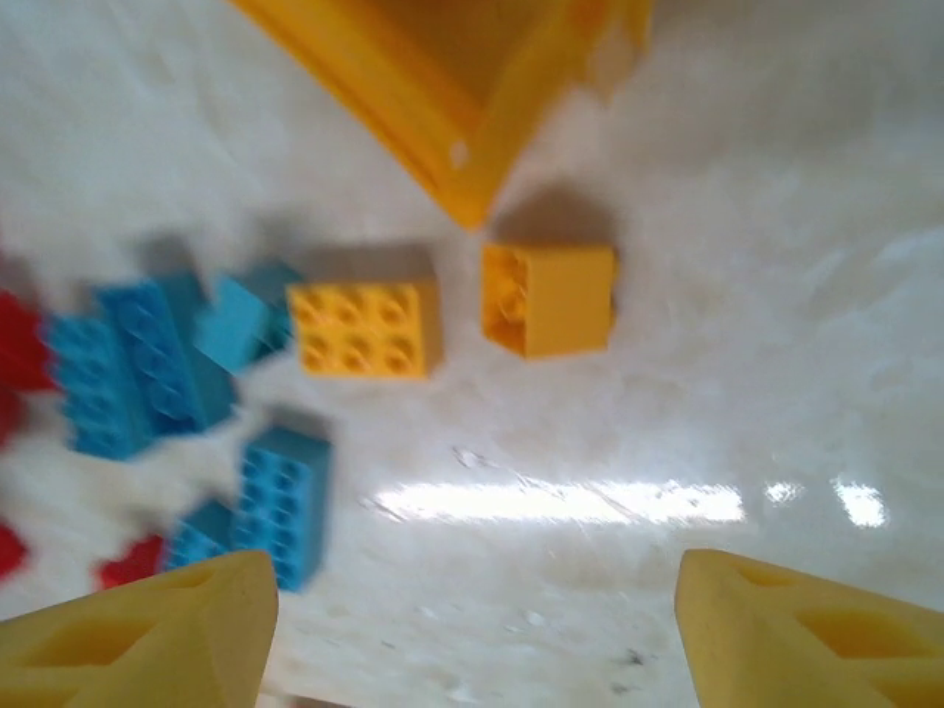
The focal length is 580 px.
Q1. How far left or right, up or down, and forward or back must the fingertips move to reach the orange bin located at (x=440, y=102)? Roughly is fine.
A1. 0.01 m left, 0.07 m up and 0.10 m forward

